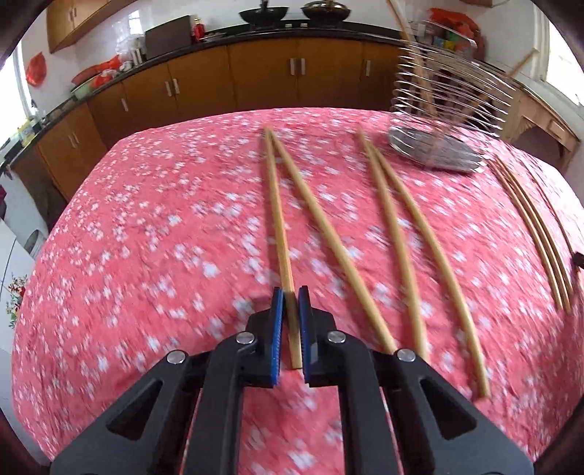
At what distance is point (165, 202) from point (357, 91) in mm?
1339

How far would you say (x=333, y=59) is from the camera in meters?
0.939

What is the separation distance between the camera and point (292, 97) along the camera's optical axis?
114.0cm

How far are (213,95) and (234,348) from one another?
4.639ft

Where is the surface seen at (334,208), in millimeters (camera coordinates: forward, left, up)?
(171, -33, 22)

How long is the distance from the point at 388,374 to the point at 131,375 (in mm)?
142

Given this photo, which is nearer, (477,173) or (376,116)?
(477,173)

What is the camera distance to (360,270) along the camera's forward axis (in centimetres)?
13.8

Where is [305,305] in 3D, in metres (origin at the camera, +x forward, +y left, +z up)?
(0.103, -0.006, -0.032)

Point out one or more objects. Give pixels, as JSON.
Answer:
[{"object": "wire utensil holder", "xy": [443, 121]}]

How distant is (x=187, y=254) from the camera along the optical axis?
0.150 m

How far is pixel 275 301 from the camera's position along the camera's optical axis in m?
0.108

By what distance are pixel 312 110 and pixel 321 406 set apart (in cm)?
34.1

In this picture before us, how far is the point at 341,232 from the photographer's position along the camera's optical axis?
15.7 cm

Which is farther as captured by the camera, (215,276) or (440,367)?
(215,276)

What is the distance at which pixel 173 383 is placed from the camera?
0.054 meters

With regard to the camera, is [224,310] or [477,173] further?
[477,173]

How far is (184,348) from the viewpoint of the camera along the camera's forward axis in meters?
0.109
